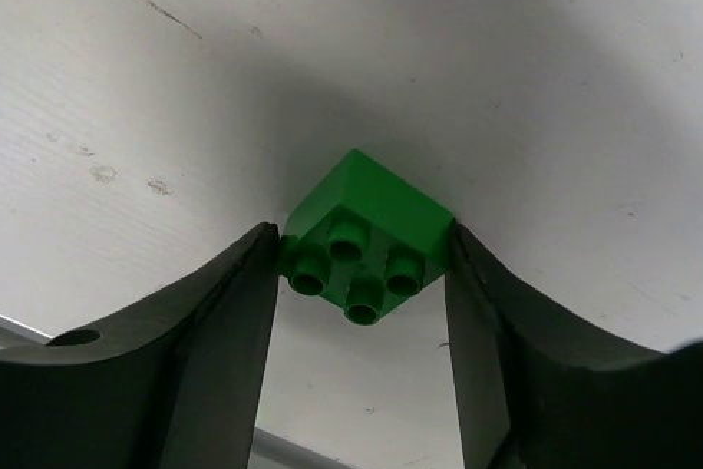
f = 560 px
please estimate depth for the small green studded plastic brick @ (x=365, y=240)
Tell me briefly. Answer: The camera sees the small green studded plastic brick @ (x=365, y=240) at a depth of 12.4 cm.
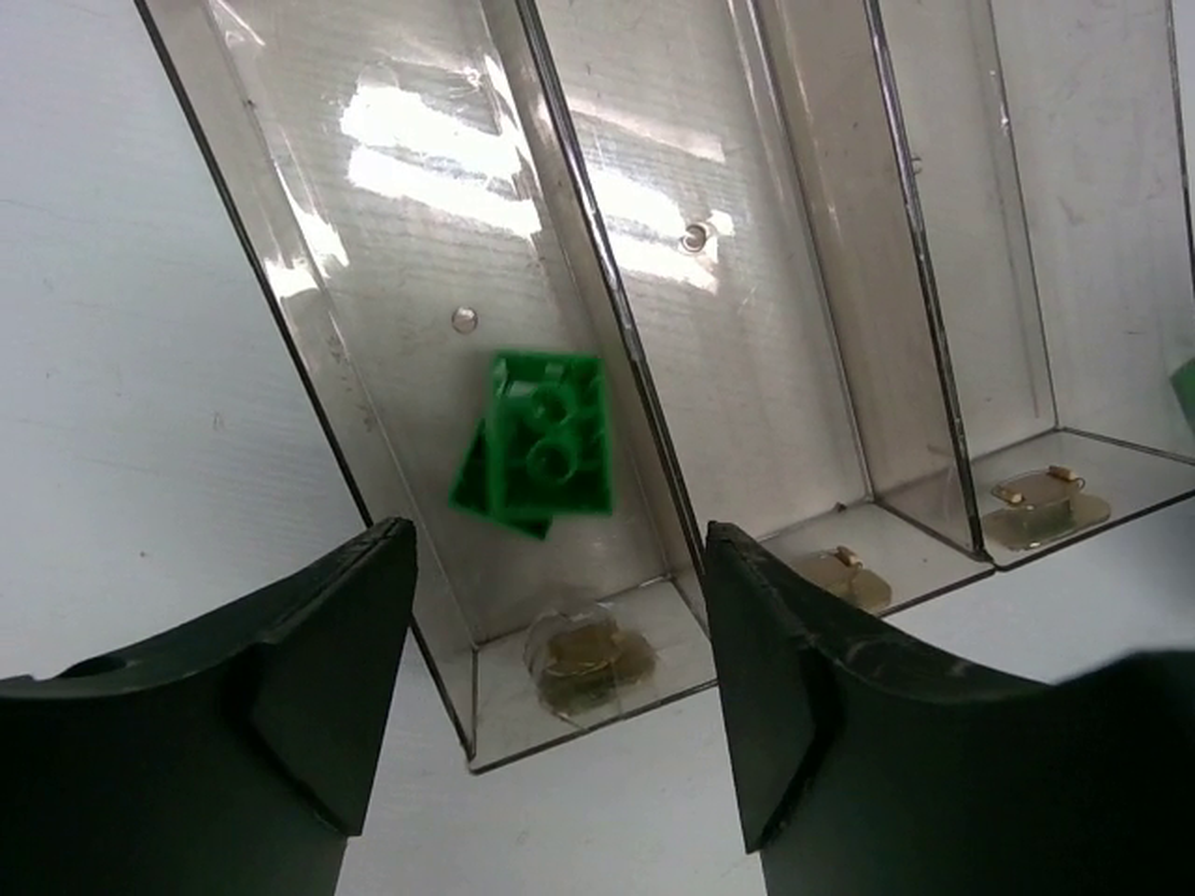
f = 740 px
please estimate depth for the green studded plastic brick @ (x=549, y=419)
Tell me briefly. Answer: The camera sees the green studded plastic brick @ (x=549, y=419) at a depth of 20.6 cm.
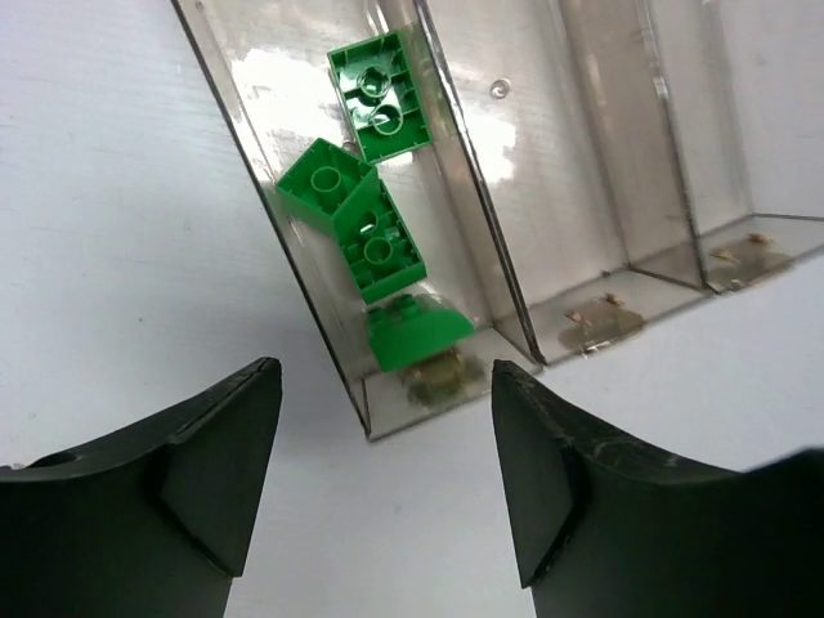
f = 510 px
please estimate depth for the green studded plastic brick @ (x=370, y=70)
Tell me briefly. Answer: The camera sees the green studded plastic brick @ (x=370, y=70) at a depth of 21.2 cm.
